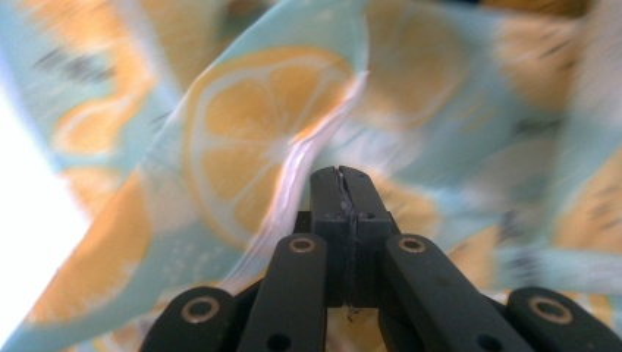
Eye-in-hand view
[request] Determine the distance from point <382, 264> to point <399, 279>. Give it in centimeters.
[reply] about 1.1 cm
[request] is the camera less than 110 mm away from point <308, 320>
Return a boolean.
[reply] true
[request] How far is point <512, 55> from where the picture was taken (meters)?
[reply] about 0.141 m
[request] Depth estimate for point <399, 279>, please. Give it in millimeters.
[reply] about 63 mm
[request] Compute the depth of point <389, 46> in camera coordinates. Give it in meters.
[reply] about 0.151 m
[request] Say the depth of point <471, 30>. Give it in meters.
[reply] about 0.145 m
